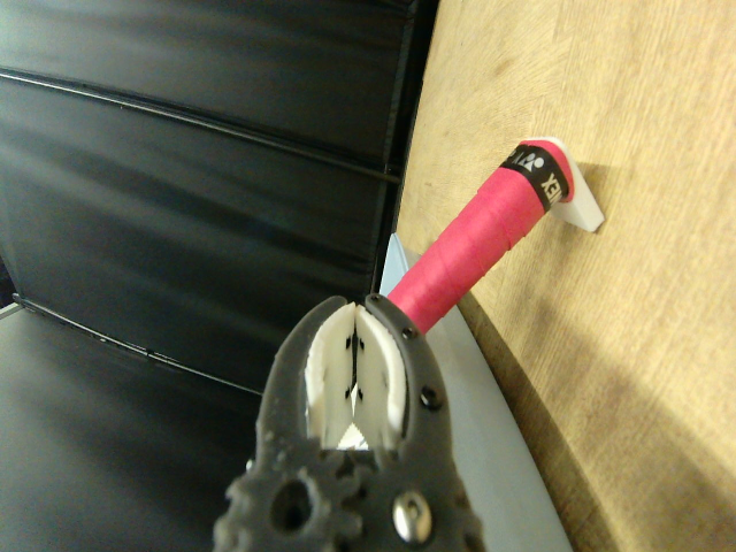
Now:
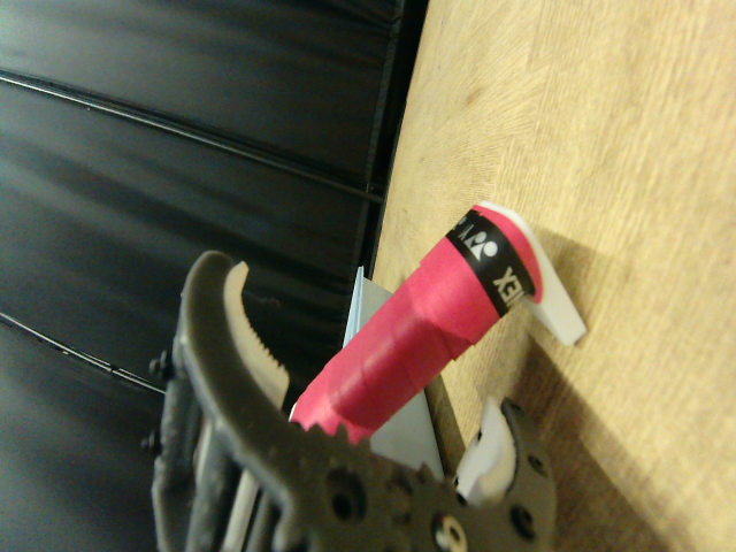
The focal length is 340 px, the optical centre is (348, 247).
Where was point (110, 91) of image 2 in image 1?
[137, 86]
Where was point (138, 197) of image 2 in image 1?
[167, 187]
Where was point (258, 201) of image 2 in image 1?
[280, 187]
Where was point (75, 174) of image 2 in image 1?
[107, 167]
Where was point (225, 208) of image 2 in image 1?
[250, 194]
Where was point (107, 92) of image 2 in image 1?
[134, 87]
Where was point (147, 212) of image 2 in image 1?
[177, 201]
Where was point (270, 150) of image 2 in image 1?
[291, 136]
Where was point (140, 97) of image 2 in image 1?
[166, 90]
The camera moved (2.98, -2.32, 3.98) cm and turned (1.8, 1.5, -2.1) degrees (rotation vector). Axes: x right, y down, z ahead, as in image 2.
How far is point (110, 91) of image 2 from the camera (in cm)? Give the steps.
Match in image 1: (137, 86)
Lens distortion: small
With the camera's turn undone = (137, 86) rotated by (-1.8, -1.5, 2.1) degrees = (134, 89)
Parallax in x = 134 − 110 = 24 px
Pixels from centre = 134 − 348 = -214 px
Depth = (focal length × move right − pixels from centre × move ahead) / parallax = (340 × 2.98 − (-214) × 3.98) / 24 = (1013.2 − (-851.72)) / 24 = 1864.92 / 24 = 77.7 cm
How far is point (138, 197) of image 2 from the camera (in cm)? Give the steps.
Match in image 1: (167, 187)
Lens distortion: small
With the camera's turn undone = (167, 187) rotated by (-1.8, -1.5, 2.1) degrees = (159, 190)
Parallax in x = 159 − 138 = 21 px
Pixels from centre = 159 − 348 = -189 px
Depth = (focal length × move right − pixels from centre × move ahead) / parallax = (340 × 2.98 − (-189) × 3.98) / 21 = (1013.2 − (-752.22)) / 21 = 1765.42 / 21 = 84.1 cm
